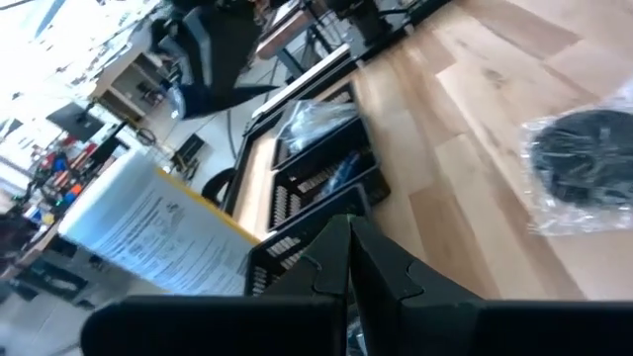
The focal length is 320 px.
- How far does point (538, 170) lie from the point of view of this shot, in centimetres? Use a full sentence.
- In this image, the depth of point (538, 170) is roughly 26.2cm.
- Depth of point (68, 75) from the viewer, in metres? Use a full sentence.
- The estimated depth of point (68, 75) from the camera is 4.252m.
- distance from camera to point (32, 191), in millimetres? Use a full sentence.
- Along the camera's viewing axis, point (32, 191) is 2985mm out.
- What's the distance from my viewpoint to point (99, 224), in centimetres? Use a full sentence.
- In camera coordinates, point (99, 224) has a depth of 28.5cm.
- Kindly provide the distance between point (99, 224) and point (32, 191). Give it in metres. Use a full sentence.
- As the crow flies, point (99, 224) to point (32, 191) is 3.682m.
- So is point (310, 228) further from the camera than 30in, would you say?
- no
